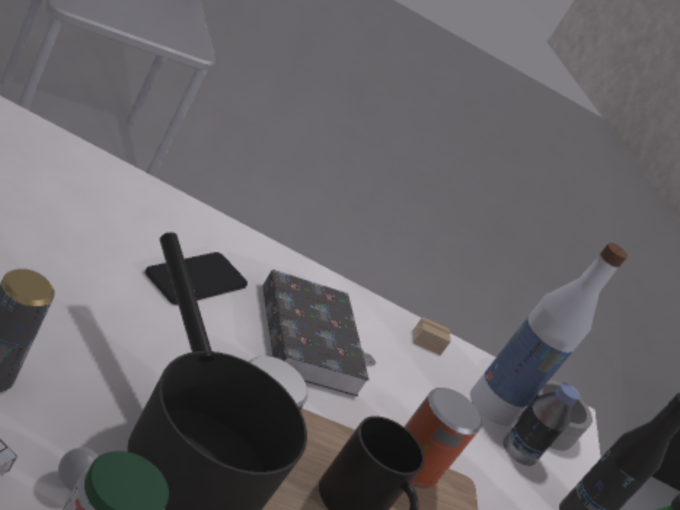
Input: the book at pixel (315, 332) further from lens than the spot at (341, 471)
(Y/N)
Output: Y
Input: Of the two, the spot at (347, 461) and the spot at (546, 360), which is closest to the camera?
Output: The spot at (347, 461)
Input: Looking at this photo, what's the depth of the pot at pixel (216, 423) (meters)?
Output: 1.2 m
